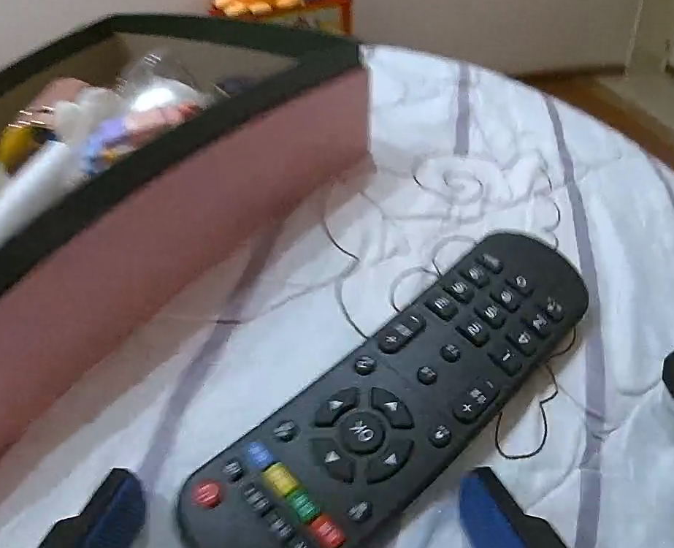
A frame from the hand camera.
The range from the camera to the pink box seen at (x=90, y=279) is 123 millimeters.
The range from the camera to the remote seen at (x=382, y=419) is 111 millimeters.
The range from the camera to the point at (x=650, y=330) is 139 millimeters.
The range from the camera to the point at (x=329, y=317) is 144 millimeters.
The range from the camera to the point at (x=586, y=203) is 187 millimeters.
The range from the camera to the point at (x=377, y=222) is 175 millimeters.
